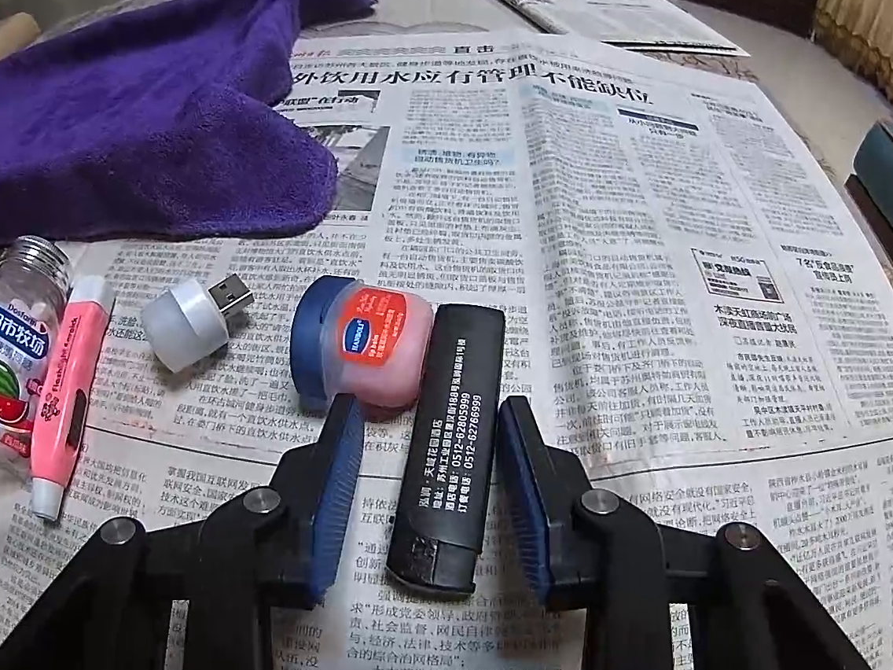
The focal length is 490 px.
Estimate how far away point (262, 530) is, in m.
0.07
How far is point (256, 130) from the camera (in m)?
0.17
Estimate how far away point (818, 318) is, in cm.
14.5
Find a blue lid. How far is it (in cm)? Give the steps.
Location: (314, 306)
Edges: (301, 399), (329, 275)
Size in pixels = √((329 − 301)² + (399 − 275)²) = 127 px
True size ≈ 3.5 cm
Depth = focal length × true size ÷ size in pixels = 490 × 3.5 ÷ 127 = 13.5 cm
